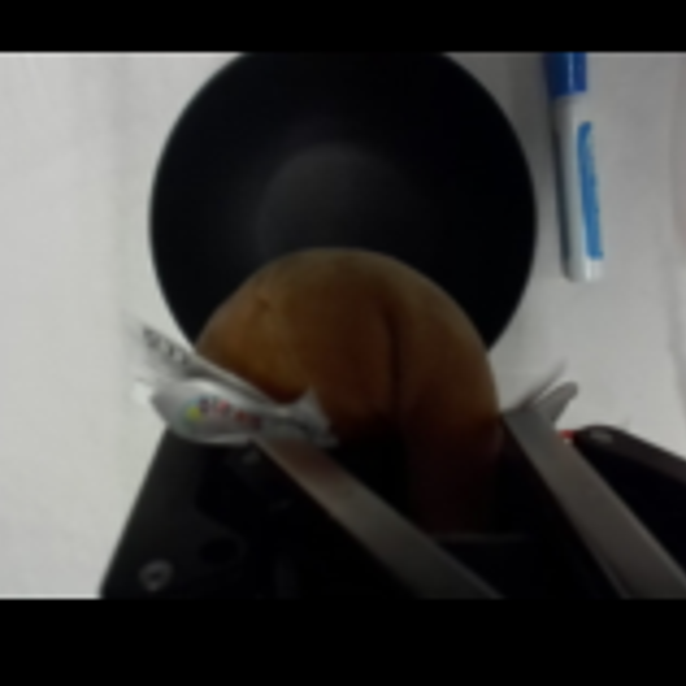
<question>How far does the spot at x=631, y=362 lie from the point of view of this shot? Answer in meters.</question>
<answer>0.305 m</answer>
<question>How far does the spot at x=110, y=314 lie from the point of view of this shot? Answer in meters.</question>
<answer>0.310 m</answer>
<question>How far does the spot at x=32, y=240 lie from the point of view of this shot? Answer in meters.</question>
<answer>0.301 m</answer>
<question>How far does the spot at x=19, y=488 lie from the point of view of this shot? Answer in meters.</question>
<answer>0.341 m</answer>
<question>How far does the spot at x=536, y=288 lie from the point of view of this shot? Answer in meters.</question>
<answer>0.297 m</answer>
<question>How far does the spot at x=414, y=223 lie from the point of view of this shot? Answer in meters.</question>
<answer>0.289 m</answer>
